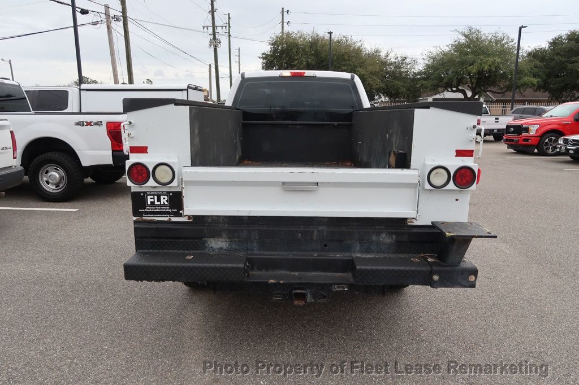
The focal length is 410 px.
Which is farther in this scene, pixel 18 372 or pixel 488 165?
pixel 488 165

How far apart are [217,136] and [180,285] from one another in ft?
5.27

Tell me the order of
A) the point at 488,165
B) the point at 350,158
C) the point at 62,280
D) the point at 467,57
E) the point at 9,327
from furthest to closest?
the point at 467,57 > the point at 488,165 > the point at 350,158 > the point at 62,280 > the point at 9,327

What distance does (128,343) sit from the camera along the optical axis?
124 inches

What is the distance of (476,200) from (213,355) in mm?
6888

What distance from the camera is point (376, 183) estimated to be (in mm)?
2801

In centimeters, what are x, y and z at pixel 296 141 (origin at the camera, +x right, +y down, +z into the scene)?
(9, -68, 544)

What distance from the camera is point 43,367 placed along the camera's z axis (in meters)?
2.84

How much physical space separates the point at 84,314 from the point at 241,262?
1.81 m

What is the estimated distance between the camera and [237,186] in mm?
2822

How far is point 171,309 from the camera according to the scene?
368 centimetres

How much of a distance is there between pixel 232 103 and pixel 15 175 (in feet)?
11.8

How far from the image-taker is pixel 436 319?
3.55 m

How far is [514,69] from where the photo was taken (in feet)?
102

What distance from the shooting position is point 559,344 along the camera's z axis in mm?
3176

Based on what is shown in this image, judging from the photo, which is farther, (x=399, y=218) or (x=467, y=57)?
(x=467, y=57)

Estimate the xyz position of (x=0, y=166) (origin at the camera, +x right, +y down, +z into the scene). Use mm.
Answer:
(-4157, -370, 5863)

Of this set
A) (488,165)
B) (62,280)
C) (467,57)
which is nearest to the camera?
(62,280)

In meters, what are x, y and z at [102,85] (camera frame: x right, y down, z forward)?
(-5.30, -3.04, 11.54)

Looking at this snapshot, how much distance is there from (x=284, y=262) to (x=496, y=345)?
183cm

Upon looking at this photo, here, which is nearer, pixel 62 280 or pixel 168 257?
pixel 168 257

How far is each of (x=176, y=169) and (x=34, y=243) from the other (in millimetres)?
3877

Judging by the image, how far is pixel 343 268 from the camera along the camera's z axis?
2.87 meters
